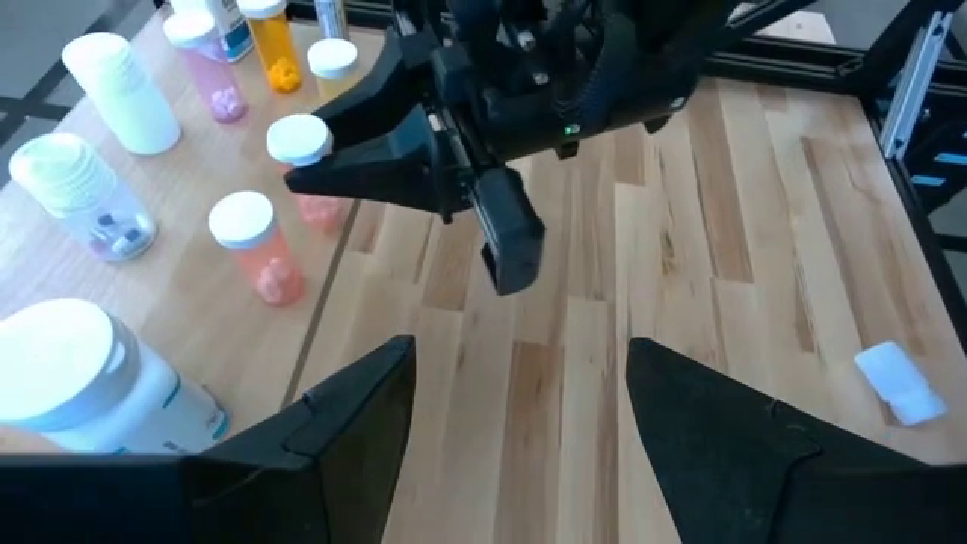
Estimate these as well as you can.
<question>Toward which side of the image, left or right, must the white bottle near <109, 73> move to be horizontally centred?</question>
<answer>Right</answer>
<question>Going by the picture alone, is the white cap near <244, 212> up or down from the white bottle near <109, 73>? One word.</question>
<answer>Down</answer>
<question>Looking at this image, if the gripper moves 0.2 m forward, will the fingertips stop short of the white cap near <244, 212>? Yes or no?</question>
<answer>No</answer>
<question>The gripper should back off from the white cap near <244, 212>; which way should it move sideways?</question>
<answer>Right</answer>
